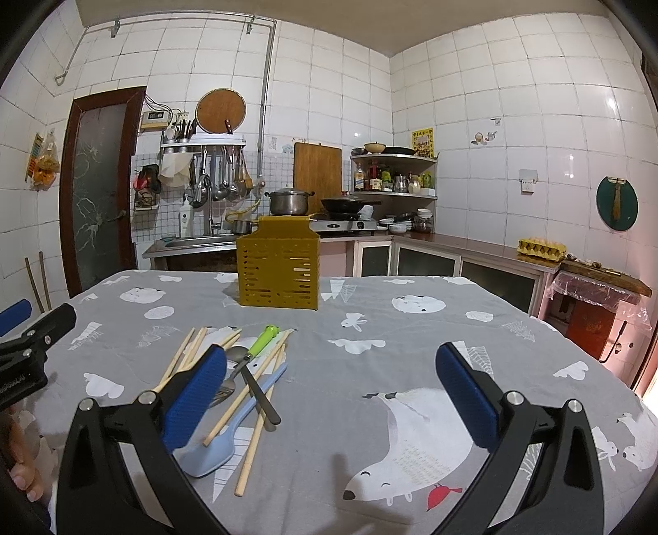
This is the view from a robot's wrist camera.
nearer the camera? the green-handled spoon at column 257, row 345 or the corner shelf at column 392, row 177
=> green-handled spoon
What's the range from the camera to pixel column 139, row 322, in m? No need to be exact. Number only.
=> 0.3
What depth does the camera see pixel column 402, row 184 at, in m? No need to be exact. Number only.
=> 2.0
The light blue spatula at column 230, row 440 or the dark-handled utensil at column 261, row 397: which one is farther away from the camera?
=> dark-handled utensil
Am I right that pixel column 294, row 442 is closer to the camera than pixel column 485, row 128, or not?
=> yes
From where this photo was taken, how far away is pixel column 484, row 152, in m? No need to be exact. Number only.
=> 1.5
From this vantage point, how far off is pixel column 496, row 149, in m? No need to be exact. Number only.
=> 1.4
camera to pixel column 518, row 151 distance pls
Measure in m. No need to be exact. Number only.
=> 1.3
